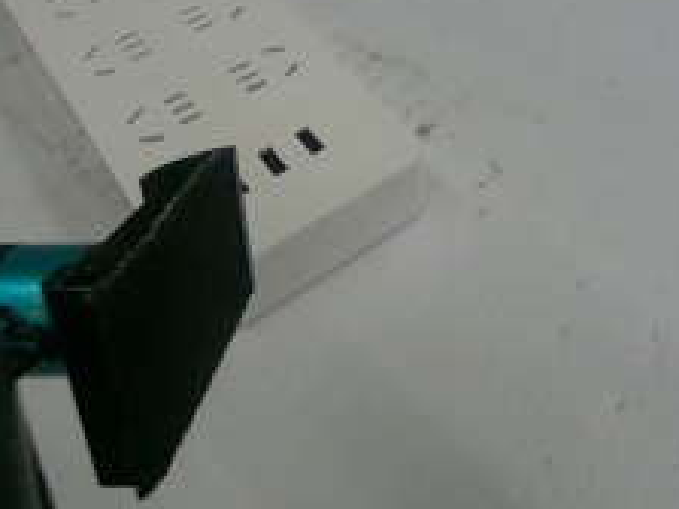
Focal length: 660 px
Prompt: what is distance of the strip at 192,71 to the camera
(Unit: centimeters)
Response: about 23.9 cm

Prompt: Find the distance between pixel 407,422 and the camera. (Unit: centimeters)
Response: about 19.2 cm

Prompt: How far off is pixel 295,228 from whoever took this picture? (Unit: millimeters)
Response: about 197 mm

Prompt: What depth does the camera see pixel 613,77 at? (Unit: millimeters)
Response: about 256 mm

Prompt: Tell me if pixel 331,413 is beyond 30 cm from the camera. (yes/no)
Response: no

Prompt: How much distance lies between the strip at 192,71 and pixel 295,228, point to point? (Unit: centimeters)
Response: about 8.1 cm

